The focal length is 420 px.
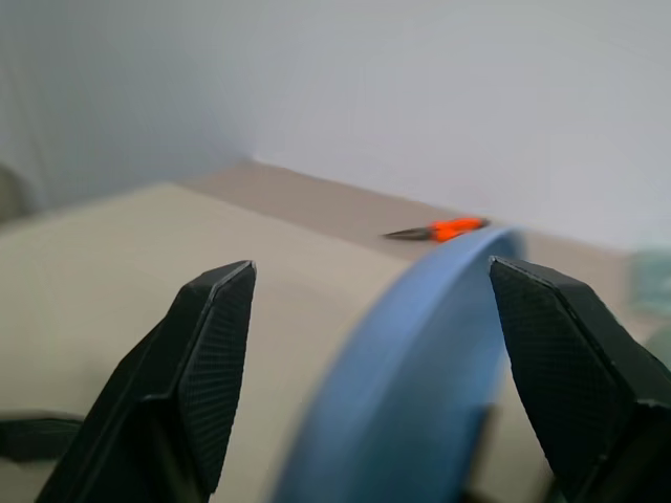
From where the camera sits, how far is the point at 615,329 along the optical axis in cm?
6.5

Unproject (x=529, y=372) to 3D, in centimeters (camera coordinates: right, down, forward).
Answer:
(3.9, 2.4, 7.9)

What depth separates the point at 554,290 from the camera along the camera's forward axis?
74 millimetres

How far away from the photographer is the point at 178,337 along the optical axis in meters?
0.065

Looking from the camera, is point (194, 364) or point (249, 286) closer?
point (194, 364)

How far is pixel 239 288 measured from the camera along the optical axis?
8.7 cm

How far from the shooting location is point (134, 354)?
63mm

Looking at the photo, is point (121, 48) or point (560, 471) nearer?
point (560, 471)

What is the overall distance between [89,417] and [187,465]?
0.053 feet

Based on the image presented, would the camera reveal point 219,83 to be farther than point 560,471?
Yes

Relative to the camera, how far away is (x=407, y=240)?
1.861ft

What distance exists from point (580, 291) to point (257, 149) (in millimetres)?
791

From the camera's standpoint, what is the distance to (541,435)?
0.074 meters

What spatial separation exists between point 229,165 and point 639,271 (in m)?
0.714

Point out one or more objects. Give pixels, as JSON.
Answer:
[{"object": "blue plate", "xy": [410, 376]}]

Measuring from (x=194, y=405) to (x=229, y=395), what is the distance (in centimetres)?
1.5

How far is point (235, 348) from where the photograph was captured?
3.26 inches

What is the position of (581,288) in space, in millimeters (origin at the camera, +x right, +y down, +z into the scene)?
(45, 7, 74)
